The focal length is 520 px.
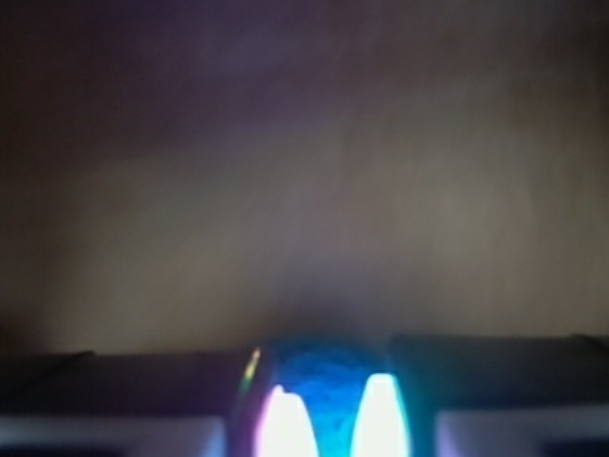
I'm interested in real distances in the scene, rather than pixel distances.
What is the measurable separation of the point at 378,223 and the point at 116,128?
0.044m

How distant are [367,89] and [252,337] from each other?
0.144ft

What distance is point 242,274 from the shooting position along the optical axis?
3.28 inches

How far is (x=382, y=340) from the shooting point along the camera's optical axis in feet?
0.279

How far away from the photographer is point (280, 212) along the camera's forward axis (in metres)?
0.084

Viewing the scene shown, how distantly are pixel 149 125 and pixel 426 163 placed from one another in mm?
45

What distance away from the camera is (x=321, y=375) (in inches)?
3.33

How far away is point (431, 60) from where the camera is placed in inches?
3.28

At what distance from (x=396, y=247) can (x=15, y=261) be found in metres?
0.060

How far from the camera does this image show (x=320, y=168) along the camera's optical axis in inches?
3.30

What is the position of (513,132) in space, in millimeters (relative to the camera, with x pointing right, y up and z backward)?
(35, 16, -86)

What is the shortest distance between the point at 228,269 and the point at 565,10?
0.230 ft

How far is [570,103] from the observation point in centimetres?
8.6

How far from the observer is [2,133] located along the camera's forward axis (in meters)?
0.080

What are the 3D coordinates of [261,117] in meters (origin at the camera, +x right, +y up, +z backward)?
(-0.007, 0.018, -0.083)

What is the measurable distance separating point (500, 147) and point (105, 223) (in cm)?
6.5

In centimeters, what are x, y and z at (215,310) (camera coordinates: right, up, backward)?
(-1.4, -1.3, -8.3)

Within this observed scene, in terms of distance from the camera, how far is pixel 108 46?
79mm
